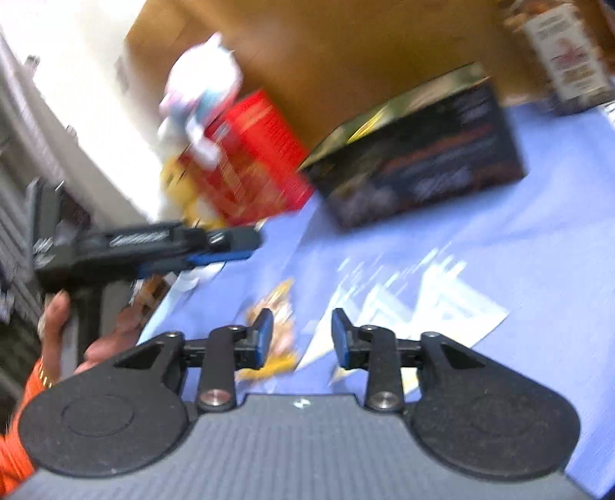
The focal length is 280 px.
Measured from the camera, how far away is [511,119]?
23.1 cm

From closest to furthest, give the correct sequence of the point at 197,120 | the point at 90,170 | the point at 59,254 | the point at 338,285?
the point at 59,254
the point at 338,285
the point at 197,120
the point at 90,170

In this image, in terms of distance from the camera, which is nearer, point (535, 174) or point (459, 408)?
point (459, 408)

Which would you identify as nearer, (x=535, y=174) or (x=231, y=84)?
(x=535, y=174)

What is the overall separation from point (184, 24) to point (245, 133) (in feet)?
0.94

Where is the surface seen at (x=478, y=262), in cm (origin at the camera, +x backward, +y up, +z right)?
(-15.0, -1.0, 10.9)

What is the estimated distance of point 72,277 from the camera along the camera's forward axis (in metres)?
0.15

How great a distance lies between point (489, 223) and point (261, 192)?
358 mm

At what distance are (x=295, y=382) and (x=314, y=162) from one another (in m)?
0.19

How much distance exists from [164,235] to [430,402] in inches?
6.15

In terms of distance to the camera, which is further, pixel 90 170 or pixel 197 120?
pixel 90 170

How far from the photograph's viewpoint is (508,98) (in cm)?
26.4

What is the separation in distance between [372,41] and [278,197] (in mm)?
281

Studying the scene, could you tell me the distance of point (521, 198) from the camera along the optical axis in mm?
156

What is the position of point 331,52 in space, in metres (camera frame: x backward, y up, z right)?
(-0.347, 0.283, 0.046)

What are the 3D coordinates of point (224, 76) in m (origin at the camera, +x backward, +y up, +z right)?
(-0.375, 0.262, -0.116)

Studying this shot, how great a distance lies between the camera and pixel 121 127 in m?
0.68

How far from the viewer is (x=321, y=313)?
0.727 ft

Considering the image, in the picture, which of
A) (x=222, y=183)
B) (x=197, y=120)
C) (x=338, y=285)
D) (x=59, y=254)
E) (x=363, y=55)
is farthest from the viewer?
(x=222, y=183)

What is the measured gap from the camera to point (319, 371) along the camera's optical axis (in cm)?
17.8

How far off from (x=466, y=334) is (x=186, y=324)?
1.285 ft

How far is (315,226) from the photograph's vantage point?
1.123ft

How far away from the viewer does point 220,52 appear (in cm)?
37.4
